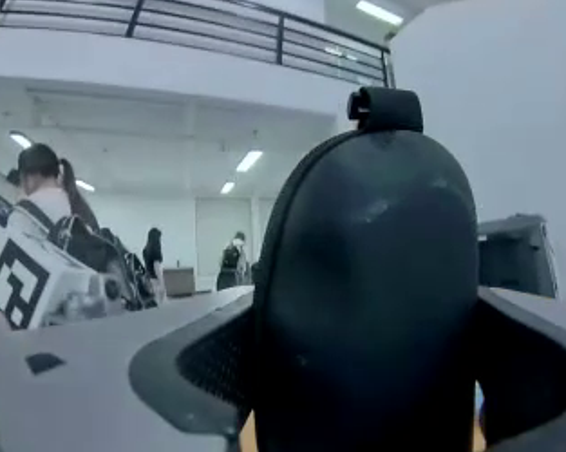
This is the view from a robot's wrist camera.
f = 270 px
**Estimate depth: pixel 433,33. A rough figure will do.**
Approx. 2.0 m.

**Quick one: the case at 362,322 or pixel 207,76, which is farther out from the camera?**
Pixel 207,76.

**From this vantage point, how far off is pixel 521,102? A rough figure will do.**
Approx. 1.3 m.

**Of pixel 136,100 and pixel 514,94, which has the smaller depth?**
Pixel 514,94.

**How far would I have to move to get from the case at 362,322 to pixel 136,100 in a straight line? A rough figure will do.**
Approx. 2.9 m.

**I want to know how far pixel 380,24 is from the camera. A rough figure will do.**
Approx. 3.2 m.

**I'd like the distance from the camera to pixel 386,29. A rough figure will do.**
Approx. 3.2 m.

